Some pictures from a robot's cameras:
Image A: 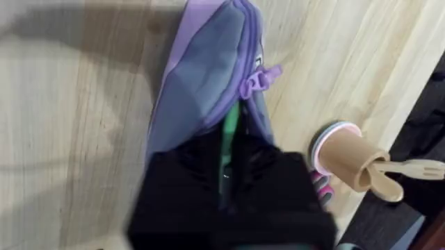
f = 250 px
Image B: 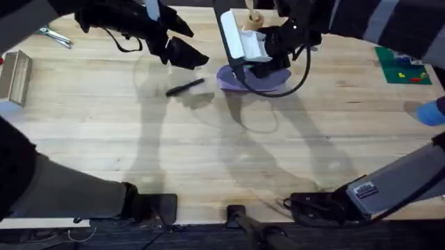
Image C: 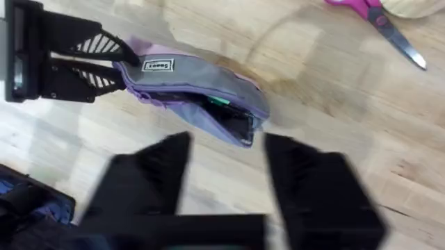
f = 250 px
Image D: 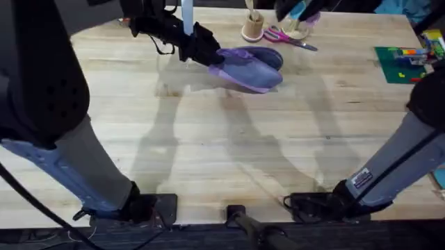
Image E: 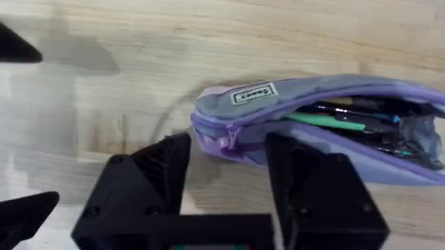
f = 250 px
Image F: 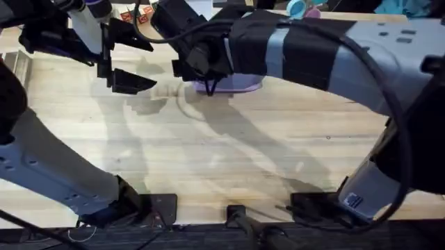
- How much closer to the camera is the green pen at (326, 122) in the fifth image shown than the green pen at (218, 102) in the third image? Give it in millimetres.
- 95 mm
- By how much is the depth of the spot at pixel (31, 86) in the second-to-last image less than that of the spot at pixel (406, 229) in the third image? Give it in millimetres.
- 137 mm
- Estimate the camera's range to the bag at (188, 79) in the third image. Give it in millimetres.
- 302 mm
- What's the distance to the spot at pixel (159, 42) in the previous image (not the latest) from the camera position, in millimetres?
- 278 mm
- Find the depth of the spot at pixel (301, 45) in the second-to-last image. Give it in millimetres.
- 275 mm
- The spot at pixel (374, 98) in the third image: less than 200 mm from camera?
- no
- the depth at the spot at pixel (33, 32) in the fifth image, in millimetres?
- 281 mm
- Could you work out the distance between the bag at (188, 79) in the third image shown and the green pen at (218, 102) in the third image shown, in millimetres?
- 53 mm
